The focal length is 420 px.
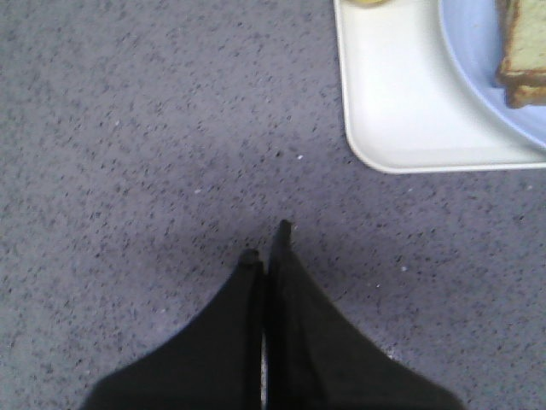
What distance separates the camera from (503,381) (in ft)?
0.875

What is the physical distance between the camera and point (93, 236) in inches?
11.67

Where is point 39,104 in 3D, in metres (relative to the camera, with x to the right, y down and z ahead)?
(-0.178, -0.062, 0.321)

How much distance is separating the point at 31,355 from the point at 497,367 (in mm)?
304

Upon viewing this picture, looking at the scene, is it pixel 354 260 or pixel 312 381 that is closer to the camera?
pixel 312 381

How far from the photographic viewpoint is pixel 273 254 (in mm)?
129

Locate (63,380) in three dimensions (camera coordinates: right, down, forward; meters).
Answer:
(-0.137, 0.127, 0.275)

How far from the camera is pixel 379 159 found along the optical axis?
0.968ft

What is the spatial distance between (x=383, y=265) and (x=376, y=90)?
0.128 m

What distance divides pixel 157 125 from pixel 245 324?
25.9cm

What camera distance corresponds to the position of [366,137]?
0.302 m

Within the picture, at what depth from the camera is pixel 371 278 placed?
0.928ft

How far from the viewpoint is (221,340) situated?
0.239 feet

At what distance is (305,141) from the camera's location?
308 millimetres

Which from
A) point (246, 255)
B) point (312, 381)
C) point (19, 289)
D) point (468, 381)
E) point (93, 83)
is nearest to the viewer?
point (312, 381)

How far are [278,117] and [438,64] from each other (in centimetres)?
12.7

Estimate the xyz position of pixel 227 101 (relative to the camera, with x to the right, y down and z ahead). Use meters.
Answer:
(-0.035, -0.064, 0.318)

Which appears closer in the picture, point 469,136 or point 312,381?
point 312,381

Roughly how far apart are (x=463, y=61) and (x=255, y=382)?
0.293 metres

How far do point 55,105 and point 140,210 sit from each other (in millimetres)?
108

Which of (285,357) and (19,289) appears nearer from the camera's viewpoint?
(285,357)

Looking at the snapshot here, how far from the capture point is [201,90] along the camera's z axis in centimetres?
32.0

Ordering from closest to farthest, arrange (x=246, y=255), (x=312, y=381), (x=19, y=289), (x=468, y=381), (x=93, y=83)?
(x=312, y=381), (x=246, y=255), (x=468, y=381), (x=19, y=289), (x=93, y=83)
